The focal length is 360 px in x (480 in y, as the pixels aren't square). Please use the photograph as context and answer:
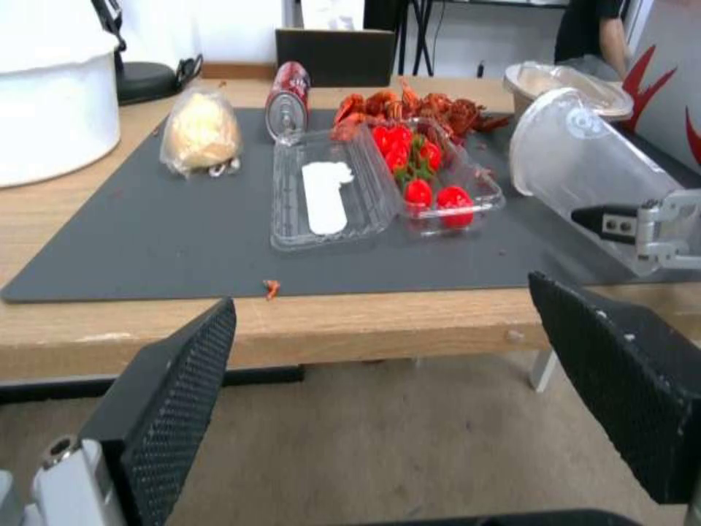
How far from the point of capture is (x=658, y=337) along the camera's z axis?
80 mm

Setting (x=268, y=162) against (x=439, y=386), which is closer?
(x=268, y=162)

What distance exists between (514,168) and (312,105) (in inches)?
14.59

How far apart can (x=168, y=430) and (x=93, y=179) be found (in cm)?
39.7

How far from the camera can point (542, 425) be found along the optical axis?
111.1cm

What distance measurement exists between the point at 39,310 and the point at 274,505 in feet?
2.602

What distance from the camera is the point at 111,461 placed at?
6.5 cm

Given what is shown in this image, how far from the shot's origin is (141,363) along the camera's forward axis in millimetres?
83

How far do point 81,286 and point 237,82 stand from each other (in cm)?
54.0

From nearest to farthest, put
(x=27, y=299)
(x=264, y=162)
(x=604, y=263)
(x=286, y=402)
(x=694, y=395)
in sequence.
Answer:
(x=694, y=395)
(x=27, y=299)
(x=604, y=263)
(x=264, y=162)
(x=286, y=402)

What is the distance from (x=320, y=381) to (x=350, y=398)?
0.388 feet

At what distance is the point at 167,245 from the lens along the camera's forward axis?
29.8 cm

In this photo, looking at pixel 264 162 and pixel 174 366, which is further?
pixel 264 162

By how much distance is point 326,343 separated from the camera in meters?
0.241

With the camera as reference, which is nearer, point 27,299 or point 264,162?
point 27,299

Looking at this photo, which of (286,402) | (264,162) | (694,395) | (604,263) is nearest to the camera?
(694,395)

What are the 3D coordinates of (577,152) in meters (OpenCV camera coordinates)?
(0.205, -0.077, 0.314)

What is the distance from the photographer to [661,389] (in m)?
0.070

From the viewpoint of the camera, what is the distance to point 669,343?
0.078 metres

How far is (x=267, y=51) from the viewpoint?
73.5 cm

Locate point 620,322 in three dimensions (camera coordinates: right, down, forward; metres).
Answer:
(0.066, 0.010, 0.086)

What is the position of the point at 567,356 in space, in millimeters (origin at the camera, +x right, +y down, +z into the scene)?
(63, 19, 101)

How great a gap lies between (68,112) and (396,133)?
0.361 meters
